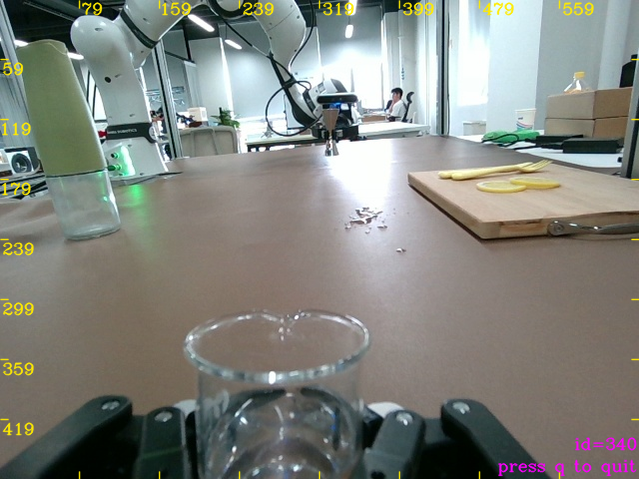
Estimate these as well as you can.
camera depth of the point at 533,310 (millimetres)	236
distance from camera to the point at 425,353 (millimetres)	203
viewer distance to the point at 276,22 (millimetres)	938
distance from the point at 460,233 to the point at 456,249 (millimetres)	53
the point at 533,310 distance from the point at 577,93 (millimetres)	1087
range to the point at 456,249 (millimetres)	347
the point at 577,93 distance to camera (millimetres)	1049
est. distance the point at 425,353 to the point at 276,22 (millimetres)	959
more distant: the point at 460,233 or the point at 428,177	point at 428,177
